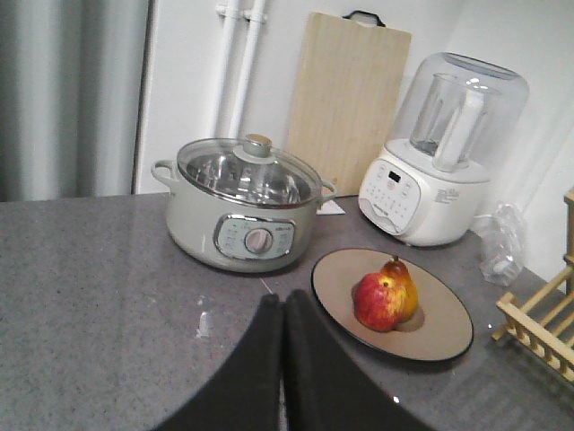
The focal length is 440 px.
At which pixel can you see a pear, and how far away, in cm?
(408,294), 63.6 cm

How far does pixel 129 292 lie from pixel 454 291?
56.0 centimetres

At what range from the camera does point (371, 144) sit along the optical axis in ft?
3.493

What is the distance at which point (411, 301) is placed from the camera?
641 millimetres

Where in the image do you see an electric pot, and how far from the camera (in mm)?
(241, 215), 636 mm

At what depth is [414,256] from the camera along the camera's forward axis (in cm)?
89.2

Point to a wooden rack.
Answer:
(538, 319)

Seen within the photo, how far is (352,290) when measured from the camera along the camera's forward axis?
2.276ft

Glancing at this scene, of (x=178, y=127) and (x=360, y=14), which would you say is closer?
(x=178, y=127)

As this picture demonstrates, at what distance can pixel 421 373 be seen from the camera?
60.6 cm

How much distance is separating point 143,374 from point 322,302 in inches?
10.14

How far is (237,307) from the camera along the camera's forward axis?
0.634 m

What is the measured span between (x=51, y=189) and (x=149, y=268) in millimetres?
250

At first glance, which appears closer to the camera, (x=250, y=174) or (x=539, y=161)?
(x=250, y=174)

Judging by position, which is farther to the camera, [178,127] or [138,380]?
[178,127]

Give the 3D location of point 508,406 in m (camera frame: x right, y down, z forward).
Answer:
(0.291, 0.266, 0.590)

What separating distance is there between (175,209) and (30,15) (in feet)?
1.127

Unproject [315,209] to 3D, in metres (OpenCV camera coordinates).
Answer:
(0.041, 0.006, 0.725)

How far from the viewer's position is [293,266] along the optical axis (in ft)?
2.485

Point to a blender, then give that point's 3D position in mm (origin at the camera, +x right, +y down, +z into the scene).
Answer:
(439,179), at (292, -53, 868)

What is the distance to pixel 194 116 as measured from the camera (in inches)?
32.71

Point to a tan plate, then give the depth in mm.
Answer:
(439, 322), 672 mm

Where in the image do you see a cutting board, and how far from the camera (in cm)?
(351, 98), 97.1 cm
